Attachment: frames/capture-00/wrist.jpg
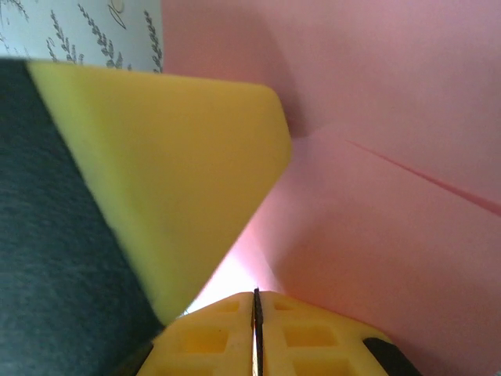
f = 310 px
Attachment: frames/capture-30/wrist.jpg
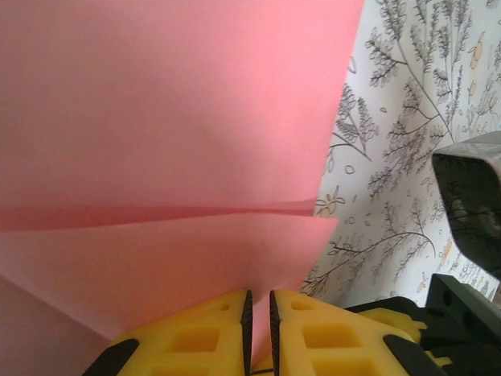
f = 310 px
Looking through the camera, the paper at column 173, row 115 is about 63 mm away.
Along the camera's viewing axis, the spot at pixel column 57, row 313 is 61 mm out.
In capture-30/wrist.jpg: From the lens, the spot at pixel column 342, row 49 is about 95 mm away.
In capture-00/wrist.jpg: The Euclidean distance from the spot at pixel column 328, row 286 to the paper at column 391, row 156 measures 39 mm.
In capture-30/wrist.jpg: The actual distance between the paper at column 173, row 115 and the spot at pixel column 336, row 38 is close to 58 mm.
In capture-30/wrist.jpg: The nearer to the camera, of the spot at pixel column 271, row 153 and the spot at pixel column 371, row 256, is the spot at pixel column 271, row 153.
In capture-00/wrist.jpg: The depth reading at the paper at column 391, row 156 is 56 mm.
